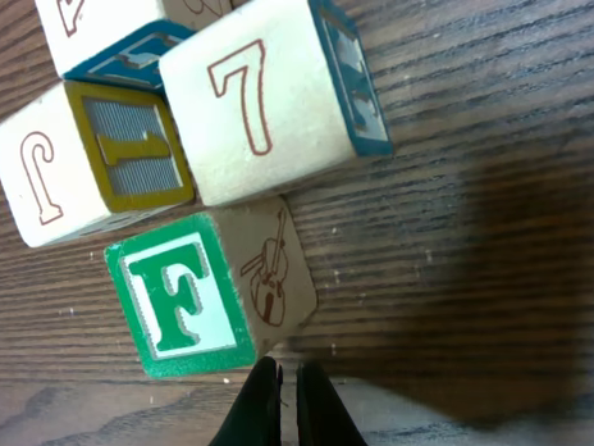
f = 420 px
> To shift a zoomed-in viewing window from the cream cube at pixel 88,155 over to the letter block at pixel 210,276, would the window move left or right?
right
> If the cream cube at pixel 88,155 drifted to the left in the image and the letter block at pixel 210,276 didn't move, would the two get closer horizontally?
no
